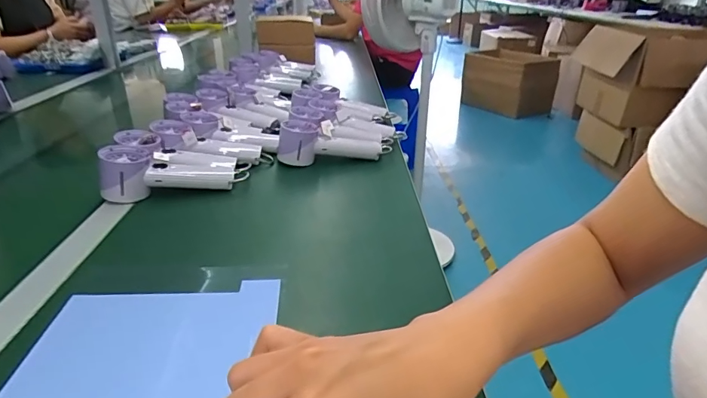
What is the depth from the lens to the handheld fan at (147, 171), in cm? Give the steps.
Edge pixels: (98, 174), (250, 174)
True span across the view: about 21.8 cm
Span in pixels = 250 - 98 = 152 px
Focal length: about 450 px
Distance = focal length * true span / span in pixels = 450 * 21.8 / 152 = 64.5 cm
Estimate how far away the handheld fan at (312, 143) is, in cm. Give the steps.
Edge pixels: (277, 146), (391, 146)
True span across the view: about 19.9 cm
Span in pixels = 391 - 277 = 114 px
Distance = focal length * true span / span in pixels = 450 * 19.9 / 114 = 78.6 cm
